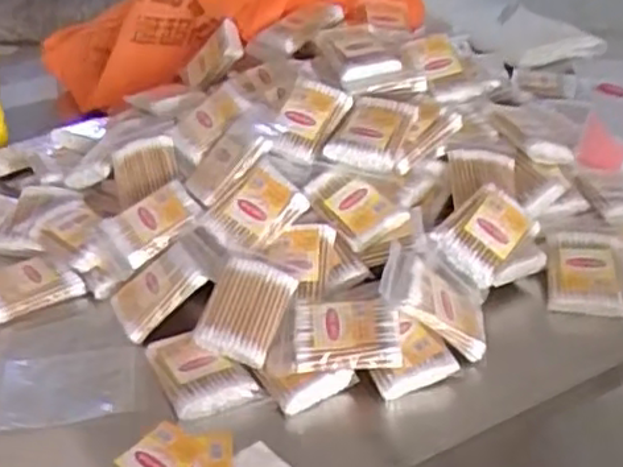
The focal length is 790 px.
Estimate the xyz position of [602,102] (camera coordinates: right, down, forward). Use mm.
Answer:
(344, -155, 946)

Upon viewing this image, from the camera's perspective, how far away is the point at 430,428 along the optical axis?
21.36 inches

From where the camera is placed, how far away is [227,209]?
0.616 m

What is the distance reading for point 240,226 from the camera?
606 millimetres

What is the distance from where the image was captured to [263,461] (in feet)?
1.629

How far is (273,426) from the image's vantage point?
529 millimetres

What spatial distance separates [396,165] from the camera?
64.5cm

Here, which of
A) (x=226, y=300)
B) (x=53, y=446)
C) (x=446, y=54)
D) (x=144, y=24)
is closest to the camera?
(x=53, y=446)

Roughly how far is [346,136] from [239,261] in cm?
14.1

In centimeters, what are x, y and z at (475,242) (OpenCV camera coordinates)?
(12.4, 0.6, 60.2)

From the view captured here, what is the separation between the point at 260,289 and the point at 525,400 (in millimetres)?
202

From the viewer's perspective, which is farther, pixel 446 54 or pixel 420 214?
pixel 446 54

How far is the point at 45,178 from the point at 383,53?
1.081 feet

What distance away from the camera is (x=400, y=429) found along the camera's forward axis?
54.3 cm

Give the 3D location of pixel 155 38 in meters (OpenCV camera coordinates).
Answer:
(-0.170, -0.212, 0.857)

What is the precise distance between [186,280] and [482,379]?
0.227m

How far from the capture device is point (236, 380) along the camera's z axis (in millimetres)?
540

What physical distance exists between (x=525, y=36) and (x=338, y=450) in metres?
0.811

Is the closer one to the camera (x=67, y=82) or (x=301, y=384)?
(x=301, y=384)

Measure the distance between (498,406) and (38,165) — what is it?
0.481 m

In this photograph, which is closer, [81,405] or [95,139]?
[81,405]

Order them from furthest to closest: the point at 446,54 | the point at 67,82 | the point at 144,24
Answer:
the point at 67,82, the point at 144,24, the point at 446,54

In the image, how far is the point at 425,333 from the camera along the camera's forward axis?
22.01 inches
